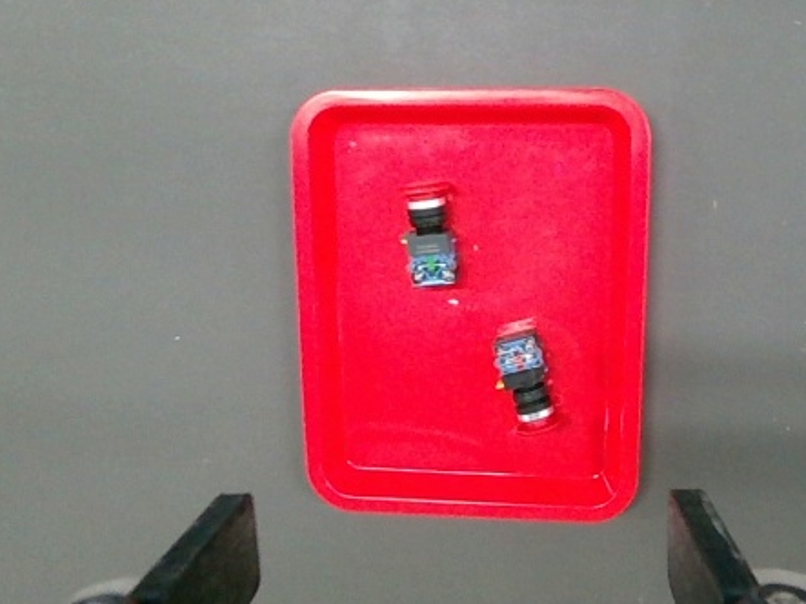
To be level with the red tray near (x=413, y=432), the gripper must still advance forty-one centimetres.
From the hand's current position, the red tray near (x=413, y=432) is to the left.
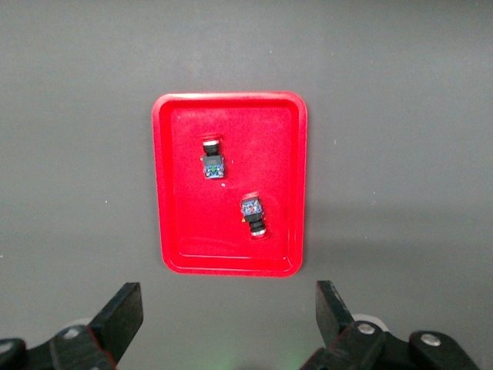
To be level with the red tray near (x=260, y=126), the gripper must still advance thirty-eight centimetres.
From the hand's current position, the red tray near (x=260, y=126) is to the right.
